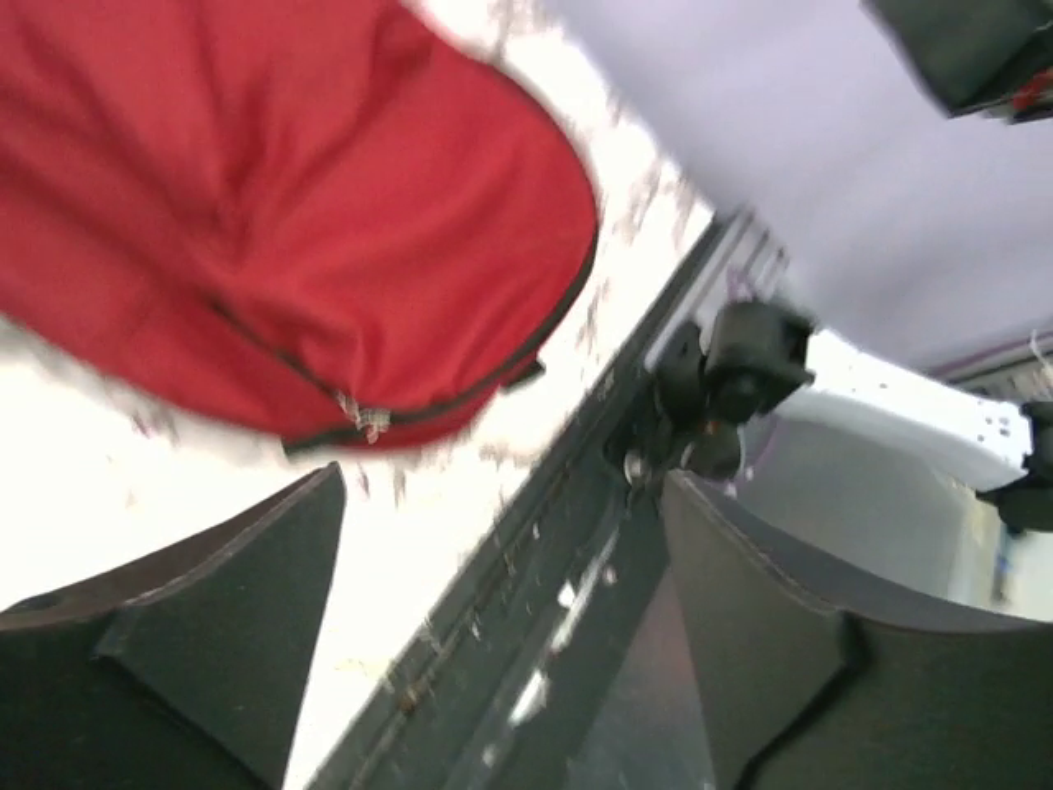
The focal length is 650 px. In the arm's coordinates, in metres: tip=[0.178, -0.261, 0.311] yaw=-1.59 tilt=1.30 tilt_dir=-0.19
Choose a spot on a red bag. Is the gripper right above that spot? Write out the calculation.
Red bag: pixel (293, 218)
Where the gripper would land: (264, 590)
Error right in the image ≈ -0.031 m, ignoring height (the point only appears right of the landing spot because of the viewpoint)
Error up in the image ≈ 0.196 m
Image right, in the arm's axes = (cos(yaw), sin(yaw)) = (cos(-1.59), sin(-1.59)) = (-0.019, -1.000)
Image up, in the arm's axes = (-sin(yaw), cos(yaw)) = (1.000, -0.019)
Move = error right × image right + error up × image up = -0.031 × (-0.019, -1.000) + 0.196 × (1.000, -0.019) = (0.197, 0.027) m
Goal = tip + move = (0.178, -0.261) + (0.197, 0.027) = (0.375, -0.234) m
Distance to move = √(0.197² + 0.027²) = 0.199 m
Lined up (within 0.02 m)? 0.199 ≥ 0.02, so no
